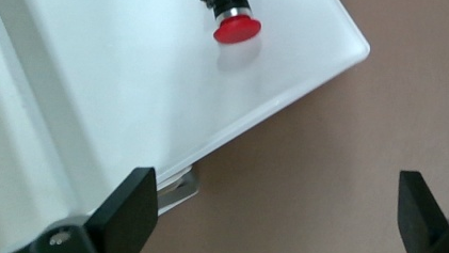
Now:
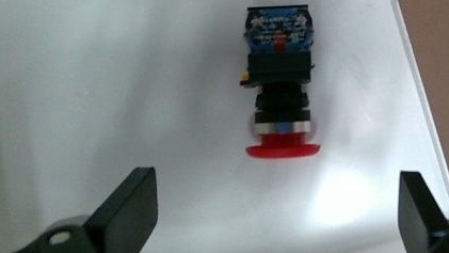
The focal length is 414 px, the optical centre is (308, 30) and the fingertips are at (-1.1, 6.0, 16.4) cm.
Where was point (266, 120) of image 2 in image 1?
[220, 12]
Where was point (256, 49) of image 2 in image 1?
out of view
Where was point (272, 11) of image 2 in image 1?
out of view
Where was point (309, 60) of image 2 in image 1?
out of view
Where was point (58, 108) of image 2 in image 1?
[94, 58]
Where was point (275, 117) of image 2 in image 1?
[224, 8]
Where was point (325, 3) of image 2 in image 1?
out of view
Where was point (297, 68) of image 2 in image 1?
out of view
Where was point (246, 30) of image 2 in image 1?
out of view
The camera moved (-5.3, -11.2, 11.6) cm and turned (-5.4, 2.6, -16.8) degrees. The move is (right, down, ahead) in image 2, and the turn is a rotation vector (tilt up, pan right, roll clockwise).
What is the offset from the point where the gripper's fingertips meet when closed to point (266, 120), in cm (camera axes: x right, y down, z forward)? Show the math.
In image 1: (220, 12)
Lens distortion: small
Corrected for the turn = (220, 12) rotated by (5.4, -2.6, 16.8) degrees = (214, -55)
Parallax in y = -55 - 120 = -175 px
Pixels from centre = -55 - 30 = -85 px
Depth = (focal length × move down - pixels from centre × move ahead) / parallax = (414 × (-11.2) - (-85) × 11.6) / (-175) = (-4636.8 - (-986)) / (-175) = -3650.8 / (-175) = 20.9 cm
Right of the camera = (x - centre x) × depth / focal length = (266 - 308) × 20.9 / 414 = -2.1 cm
Down from the camera = (y - centre y) × depth / focal length = (120 - 30) × 20.9 / 414 = 4.5 cm
From the fingertips = (right, down, depth) - fingertips = (-2.1, 4.5, 20.9) - (-1.1, 6.0, 16.4) = (-1.0, -1.5, 4.5) cm
Between the fingers? no
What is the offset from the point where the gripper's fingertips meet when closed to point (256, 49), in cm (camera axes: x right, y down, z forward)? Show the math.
In image 1: out of view, so can't triangulate
Depth ≈ 21.4 cm
Right of the camera = (x - centre x) × depth / focal length = (256 - 308) × 21.4 / 414 = -2.7 cm
Down from the camera = (y - centre y) × depth / focal length = (49 - 30) × 21.4 / 414 = 1.0 cm
From the fingertips = (right, down, depth) - fingertips = (-2.7, 1.0, 21.4) - (-1.1, 6.0, 16.4) = (-1.6, -5.0, 5.0) cm
Between the fingers? no
